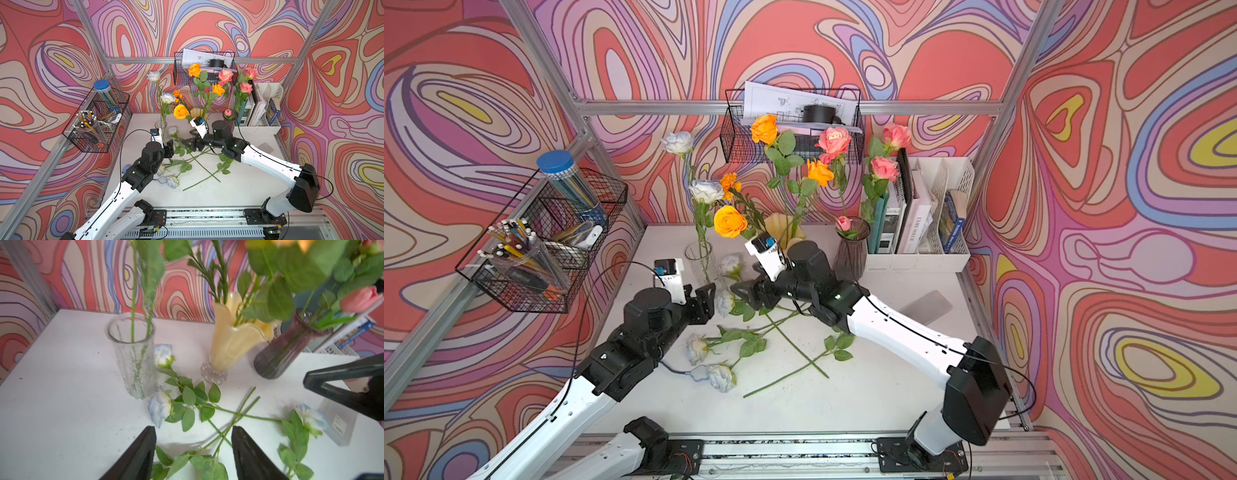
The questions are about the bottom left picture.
Input: What's the depth of the yellow vase at (232, 344) in this frame, in inches? A rough figure will do. Tell me briefly.
Output: Close to 11 in.
Input: From this vantage point, how far off is the spot at (273, 265), in inches? A rough figure will do. Answer in a sentence.
Output: The depth is 6 in.
Input: Which is more close to camera, the purple vase at (278, 356) or the spot at (145, 280)? Answer in a sentence.
Output: The spot at (145, 280) is closer to the camera.
Input: Please report the distance between the lens and the spot at (109, 330). Report lengths in inches. A rough figure will do. Answer in a sentence.
Output: It's roughly 9 in from the lens.
Input: Would the spot at (48, 465) be farther from the viewpoint than the spot at (41, 291)? Return a boolean.
Output: false
